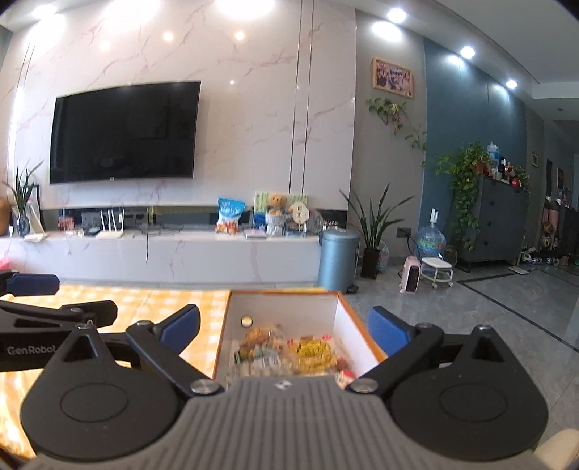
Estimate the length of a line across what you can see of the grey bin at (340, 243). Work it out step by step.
Physical size ≈ 24.0 cm
Opposite edges: (320, 259), (356, 261)
Size in pixels = √((356 − 320)² + (261 − 259)²) = 36 px
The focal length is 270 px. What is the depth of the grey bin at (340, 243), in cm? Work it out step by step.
Depth = focal length × physical size / size in pixels = 270 × 24.0 / 36 = 180.0 cm
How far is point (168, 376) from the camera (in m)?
0.061
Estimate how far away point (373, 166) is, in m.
2.115
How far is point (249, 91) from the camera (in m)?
1.759
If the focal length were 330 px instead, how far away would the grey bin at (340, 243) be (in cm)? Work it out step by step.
Depth = focal length × physical size / size in pixels = 330 × 24.0 / 36 = 220.0 cm
